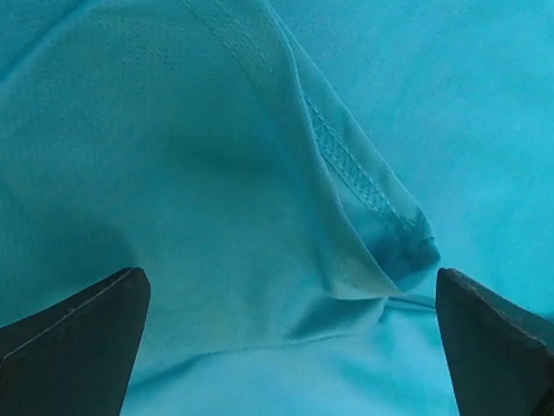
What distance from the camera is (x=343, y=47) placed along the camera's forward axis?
154 mm

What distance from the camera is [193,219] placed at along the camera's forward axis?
0.163 m

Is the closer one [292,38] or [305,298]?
[292,38]

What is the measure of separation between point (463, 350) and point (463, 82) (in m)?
0.104

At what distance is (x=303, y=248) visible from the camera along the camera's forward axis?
0.594 ft

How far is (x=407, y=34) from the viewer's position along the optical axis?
0.160 m

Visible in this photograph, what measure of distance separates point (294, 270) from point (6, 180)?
0.316 ft

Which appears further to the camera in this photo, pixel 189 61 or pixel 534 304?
pixel 534 304

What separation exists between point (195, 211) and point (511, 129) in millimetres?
134

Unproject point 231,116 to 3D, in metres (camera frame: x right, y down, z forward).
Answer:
(-0.013, -0.028, 0.151)

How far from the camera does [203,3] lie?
0.432 ft

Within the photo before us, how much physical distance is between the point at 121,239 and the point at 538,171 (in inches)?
7.13

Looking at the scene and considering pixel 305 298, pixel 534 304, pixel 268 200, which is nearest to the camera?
pixel 268 200

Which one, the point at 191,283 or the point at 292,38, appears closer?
the point at 292,38

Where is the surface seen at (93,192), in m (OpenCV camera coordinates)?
(-0.053, -0.004, 0.147)

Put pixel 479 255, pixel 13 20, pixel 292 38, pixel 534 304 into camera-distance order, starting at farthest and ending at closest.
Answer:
pixel 534 304, pixel 479 255, pixel 292 38, pixel 13 20

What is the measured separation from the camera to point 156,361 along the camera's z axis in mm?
182

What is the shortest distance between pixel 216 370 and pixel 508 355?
0.131 meters

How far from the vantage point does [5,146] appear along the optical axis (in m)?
0.132

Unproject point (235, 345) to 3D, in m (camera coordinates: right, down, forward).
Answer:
(-0.015, 0.052, 0.189)

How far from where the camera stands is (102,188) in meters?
0.147

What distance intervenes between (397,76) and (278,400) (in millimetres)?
148

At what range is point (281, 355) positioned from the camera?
0.208 metres
